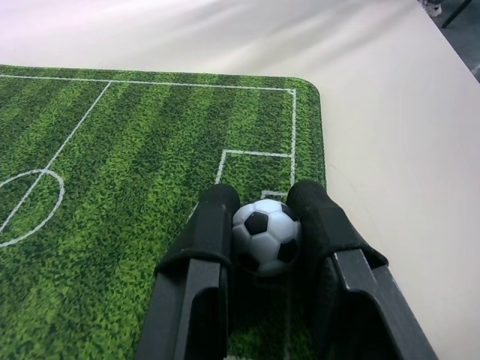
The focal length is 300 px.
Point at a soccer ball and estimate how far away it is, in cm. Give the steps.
Pixel: (267, 230)
Edges: (266, 199), (266, 276)
Size in pixels = 276 − 199 = 77 px
Real size ≈ 2.1 cm
Depth = focal length × real size / size in pixels = 300 × 2.1 / 77 = 8.2 cm
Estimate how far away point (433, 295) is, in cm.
8.0
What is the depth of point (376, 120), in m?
0.132
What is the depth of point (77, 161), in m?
0.125
